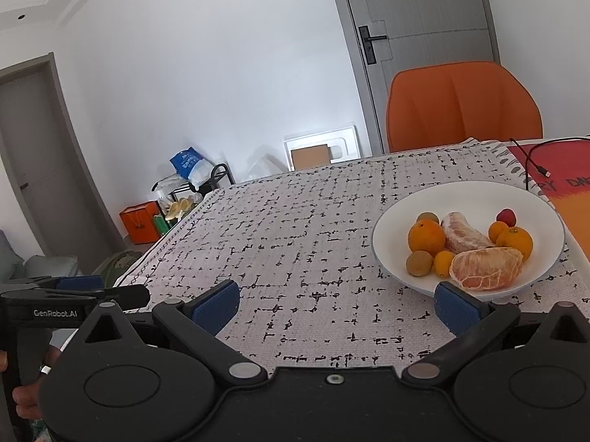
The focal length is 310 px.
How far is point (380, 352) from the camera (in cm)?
23.2
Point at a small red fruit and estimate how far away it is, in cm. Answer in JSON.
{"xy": [506, 215], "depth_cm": 30.4}
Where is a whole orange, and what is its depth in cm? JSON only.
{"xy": [427, 236], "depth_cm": 30.2}
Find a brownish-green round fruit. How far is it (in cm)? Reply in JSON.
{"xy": [420, 261], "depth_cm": 28.5}
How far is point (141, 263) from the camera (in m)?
0.47
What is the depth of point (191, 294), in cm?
36.8
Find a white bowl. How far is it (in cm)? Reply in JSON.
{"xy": [479, 201], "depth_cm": 35.3}
